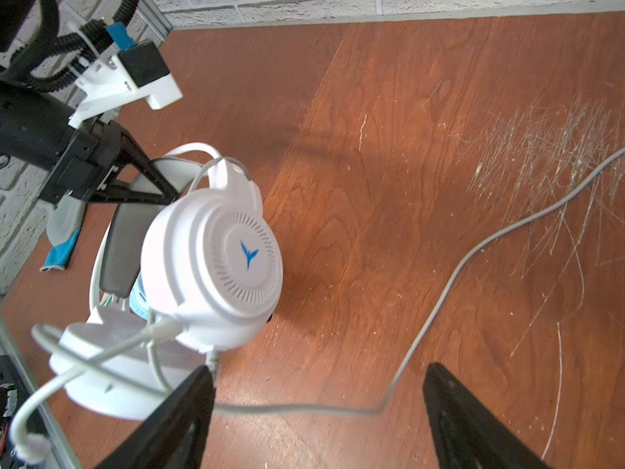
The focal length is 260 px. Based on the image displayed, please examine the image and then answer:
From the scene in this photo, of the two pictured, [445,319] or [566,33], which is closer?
[445,319]

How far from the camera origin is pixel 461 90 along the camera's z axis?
307 millimetres

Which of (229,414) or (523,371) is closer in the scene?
(523,371)

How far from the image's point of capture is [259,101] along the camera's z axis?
1.455 ft

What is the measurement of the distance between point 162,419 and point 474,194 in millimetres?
296

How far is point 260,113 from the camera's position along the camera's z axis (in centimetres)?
43.4

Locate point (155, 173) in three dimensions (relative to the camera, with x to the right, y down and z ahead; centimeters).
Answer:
(-16.6, -6.1, 28.2)

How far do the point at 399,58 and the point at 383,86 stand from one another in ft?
0.149

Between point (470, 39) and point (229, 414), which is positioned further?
point (470, 39)

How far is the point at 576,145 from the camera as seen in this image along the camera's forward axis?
0.798 feet

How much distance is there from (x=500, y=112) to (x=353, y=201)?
0.603 feet

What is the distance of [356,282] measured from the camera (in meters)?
0.286

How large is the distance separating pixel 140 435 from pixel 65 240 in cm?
63.9

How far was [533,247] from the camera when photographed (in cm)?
23.3

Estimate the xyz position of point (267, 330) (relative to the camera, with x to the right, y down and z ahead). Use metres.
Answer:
(-0.052, 0.104, 0.311)

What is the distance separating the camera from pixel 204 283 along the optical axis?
0.141 meters

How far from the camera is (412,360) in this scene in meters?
0.244

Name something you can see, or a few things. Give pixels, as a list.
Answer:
- white cable (465,260)
